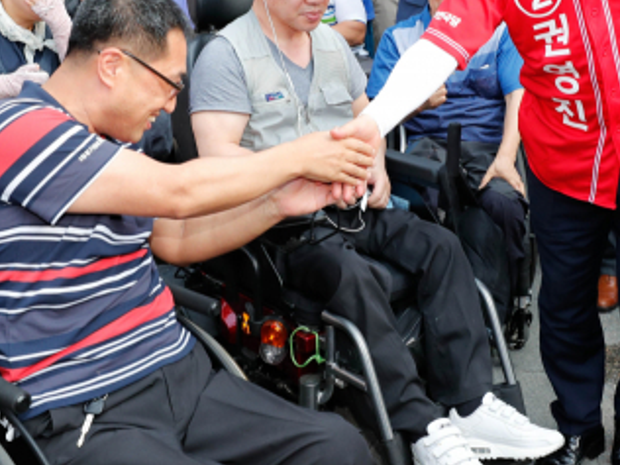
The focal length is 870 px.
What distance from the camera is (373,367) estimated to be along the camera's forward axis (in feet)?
7.65

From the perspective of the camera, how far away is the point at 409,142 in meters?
3.58

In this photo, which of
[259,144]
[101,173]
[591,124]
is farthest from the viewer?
[259,144]

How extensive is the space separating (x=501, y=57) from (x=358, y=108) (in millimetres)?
792

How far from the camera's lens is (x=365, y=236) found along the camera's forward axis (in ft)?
8.97

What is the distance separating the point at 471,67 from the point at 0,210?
2180 mm

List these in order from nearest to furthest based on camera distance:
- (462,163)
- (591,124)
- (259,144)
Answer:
(591,124) < (259,144) < (462,163)

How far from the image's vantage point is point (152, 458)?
1.78 metres

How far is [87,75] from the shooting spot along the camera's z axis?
1.90 m

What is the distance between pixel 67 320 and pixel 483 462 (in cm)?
128

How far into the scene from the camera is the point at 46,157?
173 centimetres

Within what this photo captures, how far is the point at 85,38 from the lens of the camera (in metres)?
1.88

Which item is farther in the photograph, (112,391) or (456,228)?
(456,228)

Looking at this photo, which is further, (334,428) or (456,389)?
(456,389)

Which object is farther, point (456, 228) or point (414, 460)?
point (456, 228)

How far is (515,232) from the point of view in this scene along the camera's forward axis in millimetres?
3115

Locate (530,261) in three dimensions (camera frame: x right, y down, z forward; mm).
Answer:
(834, 108, 3298)

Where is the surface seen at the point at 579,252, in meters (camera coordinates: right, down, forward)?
(0.78, 0.05, 2.51)

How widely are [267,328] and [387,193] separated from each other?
2.02 feet

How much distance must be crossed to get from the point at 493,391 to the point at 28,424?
1.36 m

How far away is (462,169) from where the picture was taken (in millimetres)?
2990

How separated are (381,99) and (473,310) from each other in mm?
743

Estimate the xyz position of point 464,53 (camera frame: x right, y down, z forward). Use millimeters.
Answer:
(394, -456, 2181)
